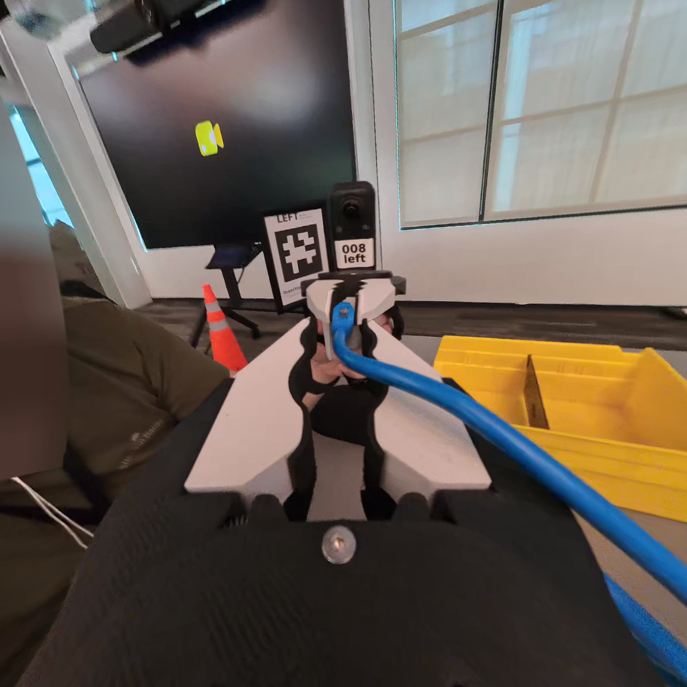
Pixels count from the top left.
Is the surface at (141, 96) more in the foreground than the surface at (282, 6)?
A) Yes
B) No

B

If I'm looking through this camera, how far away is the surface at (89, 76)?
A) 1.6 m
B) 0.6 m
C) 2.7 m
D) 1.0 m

A

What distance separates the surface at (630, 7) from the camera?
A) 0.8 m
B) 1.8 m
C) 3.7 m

B

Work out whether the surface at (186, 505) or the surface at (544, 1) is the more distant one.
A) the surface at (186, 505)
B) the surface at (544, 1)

B

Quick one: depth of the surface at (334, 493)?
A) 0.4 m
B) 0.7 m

A

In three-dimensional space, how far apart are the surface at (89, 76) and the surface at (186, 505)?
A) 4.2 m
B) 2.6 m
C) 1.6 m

B

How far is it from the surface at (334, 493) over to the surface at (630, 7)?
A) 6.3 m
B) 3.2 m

B

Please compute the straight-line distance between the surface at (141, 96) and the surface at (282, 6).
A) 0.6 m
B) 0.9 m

B

